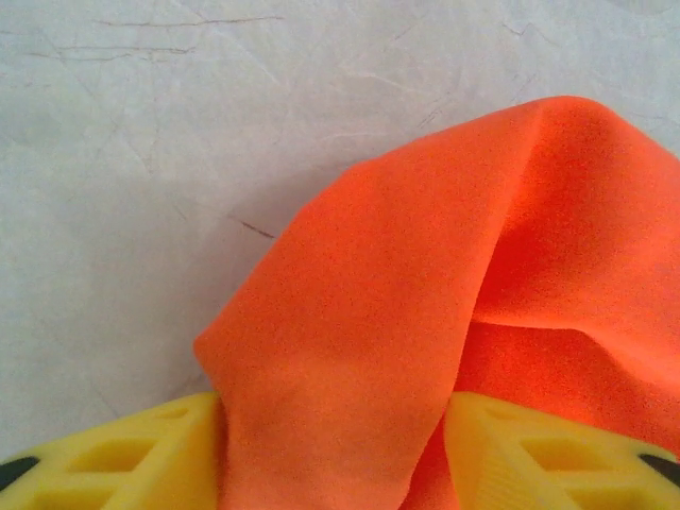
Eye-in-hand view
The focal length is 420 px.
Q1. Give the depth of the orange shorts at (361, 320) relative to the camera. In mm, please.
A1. Close to 81 mm.

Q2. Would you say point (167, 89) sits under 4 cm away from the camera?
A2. nope

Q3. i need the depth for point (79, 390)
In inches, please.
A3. Approximately 4.1 in.

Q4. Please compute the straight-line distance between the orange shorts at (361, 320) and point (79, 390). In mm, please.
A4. Somewhere around 77 mm.

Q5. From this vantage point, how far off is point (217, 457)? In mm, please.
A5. Depth: 83 mm.

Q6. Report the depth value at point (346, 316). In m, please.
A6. About 0.082 m.

